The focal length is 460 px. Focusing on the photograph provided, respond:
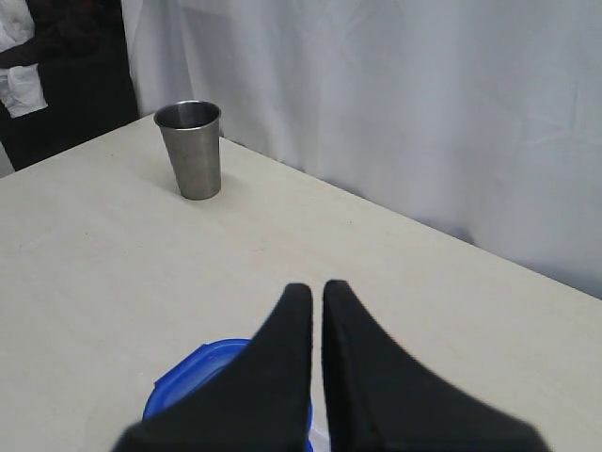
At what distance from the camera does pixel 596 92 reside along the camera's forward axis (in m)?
0.45

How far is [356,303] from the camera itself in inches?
4.03

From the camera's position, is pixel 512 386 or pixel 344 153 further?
pixel 344 153

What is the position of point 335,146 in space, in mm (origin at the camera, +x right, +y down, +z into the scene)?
(52, -89, 686)

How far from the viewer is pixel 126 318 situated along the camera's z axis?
50.7cm

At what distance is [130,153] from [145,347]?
1.339ft

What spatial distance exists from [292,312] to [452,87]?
0.50m

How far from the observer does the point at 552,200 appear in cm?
52.7

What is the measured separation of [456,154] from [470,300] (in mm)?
176

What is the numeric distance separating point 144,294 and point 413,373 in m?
0.51

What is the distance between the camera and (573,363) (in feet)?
1.55

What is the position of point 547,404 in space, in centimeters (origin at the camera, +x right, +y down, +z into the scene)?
(23.2, 18.5, 43.8)

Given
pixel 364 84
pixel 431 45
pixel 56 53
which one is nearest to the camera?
pixel 431 45

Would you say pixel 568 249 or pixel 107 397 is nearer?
pixel 107 397

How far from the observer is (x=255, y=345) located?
84 millimetres

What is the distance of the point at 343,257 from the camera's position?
0.59 meters

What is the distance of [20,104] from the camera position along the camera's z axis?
2.542 feet
